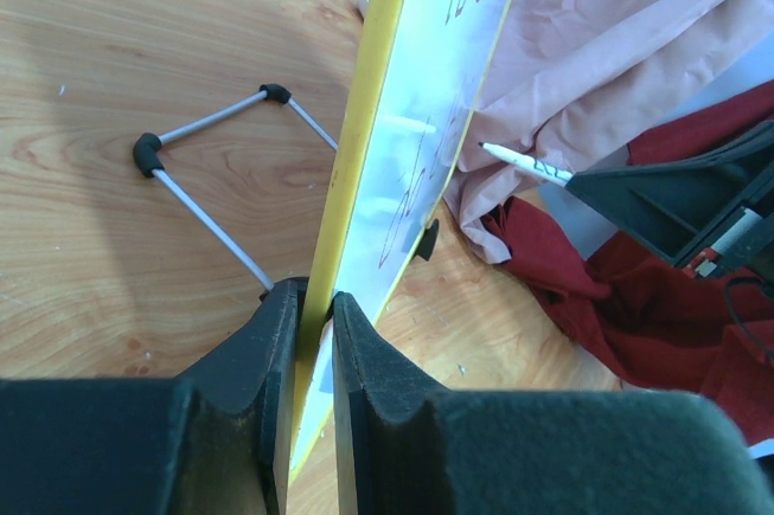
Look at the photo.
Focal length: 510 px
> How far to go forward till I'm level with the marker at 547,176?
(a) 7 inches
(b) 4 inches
(a)
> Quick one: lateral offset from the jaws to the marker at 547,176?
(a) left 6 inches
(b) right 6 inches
(b)
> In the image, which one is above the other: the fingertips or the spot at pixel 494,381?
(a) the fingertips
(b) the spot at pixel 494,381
(a)
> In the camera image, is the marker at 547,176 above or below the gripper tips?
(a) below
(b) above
(b)
